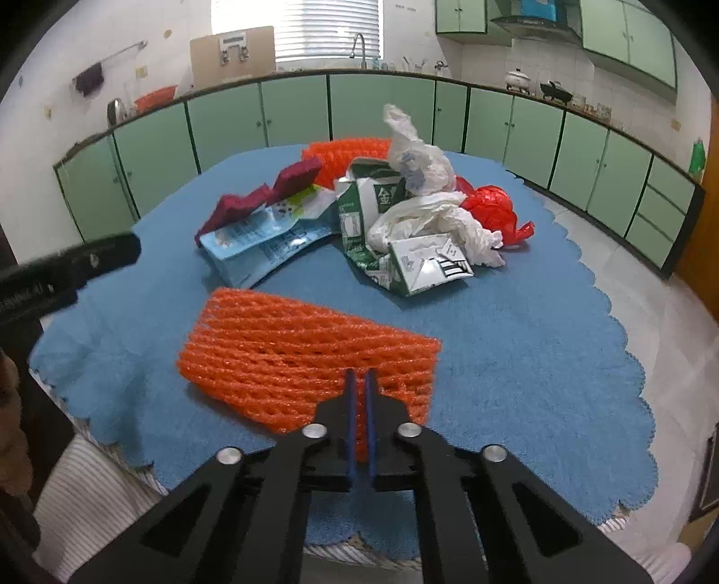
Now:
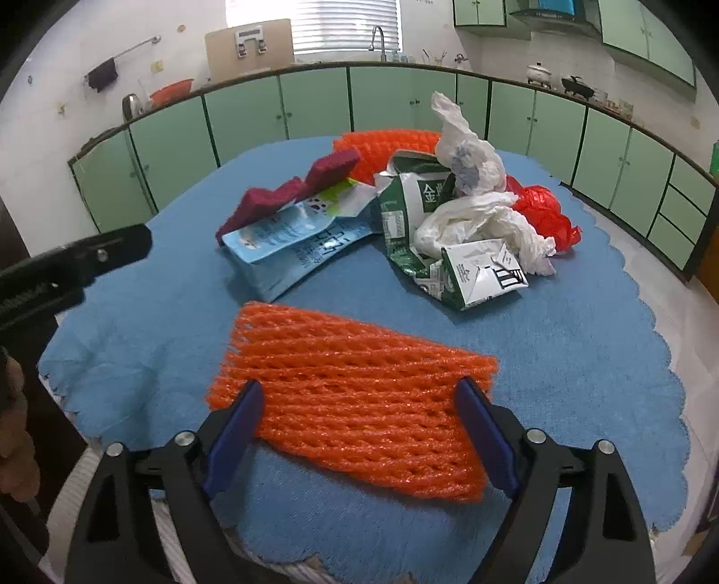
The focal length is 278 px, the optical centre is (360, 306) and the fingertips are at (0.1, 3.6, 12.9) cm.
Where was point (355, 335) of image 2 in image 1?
[308, 315]
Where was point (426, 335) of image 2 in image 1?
[373, 318]
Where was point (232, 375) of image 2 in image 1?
[201, 346]
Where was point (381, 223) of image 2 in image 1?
[339, 224]
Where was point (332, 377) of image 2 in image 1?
[288, 353]
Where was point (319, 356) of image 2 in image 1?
[277, 333]
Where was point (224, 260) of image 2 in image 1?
[202, 260]
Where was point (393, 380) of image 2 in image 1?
[341, 356]
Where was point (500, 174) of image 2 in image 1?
[449, 175]
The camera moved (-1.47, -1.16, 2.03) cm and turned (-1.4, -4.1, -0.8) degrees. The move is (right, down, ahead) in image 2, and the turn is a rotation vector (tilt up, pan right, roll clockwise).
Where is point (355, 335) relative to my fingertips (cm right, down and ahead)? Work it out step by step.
Same point in image 1: (308, 315)
Lens distortion: small
With the camera's turn undone = (308, 315) rotated by (1.4, 4.1, 0.8) degrees = (328, 308)
Disparity in x = 328 − 355 = -27 px
Pixels from centre = 328 − 360 = -32 px
Depth = (focal length × move right − pixels from centre × move ahead) ÷ disparity = (278 × (-1.47) − (-32) × 2.03) ÷ (-27) = (-408.66 − (-64.96)) ÷ (-27) = -343.7 ÷ (-27) = 12.7 cm
Right of the camera = (x − centre x) × depth ÷ focal length = (355 − 360) × 12.7 ÷ 278 = -0.2 cm
Down from the camera = (y − centre y) × depth ÷ focal length = (335 − 306) × 12.7 ÷ 278 = 1.3 cm
Offset = (right, down, depth) − fingertips = (-0.2, 1.3, 12.7) − (0.1, 3.6, 12.9) = (-0.3, -2.3, -0.2) cm
Would the fingertips close on that exact spot? no
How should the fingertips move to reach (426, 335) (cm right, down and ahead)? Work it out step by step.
Same point in image 1: (373, 318)
Lens distortion: small
With the camera's turn undone = (373, 318) rotated by (1.4, 4.1, 0.8) degrees = (393, 312)
Disparity in x = 393 − 426 = -33 px
Pixels from centre = 393 − 360 = 33 px
Depth = (focal length × move right − pixels from centre × move ahead) ÷ disparity = (278 × (-1.47) − 33 × 2.03) ÷ (-33) = (-408.66 − 66.99) ÷ (-33) = -475.65 ÷ (-33) = 14.4 cm
Right of the camera = (x − centre x) × depth ÷ focal length = (426 − 360) × 14.4 ÷ 278 = 3.4 cm
Down from the camera = (y − centre y) × depth ÷ focal length = (335 − 306) × 14.4 ÷ 278 = 1.5 cm
Offset = (right, down, depth) − fingertips = (3.4, 1.5, 14.4) − (0.1, 3.6, 12.9) = (3.3, -2.1, 1.5) cm
Would the fingertips close on that exact spot? no
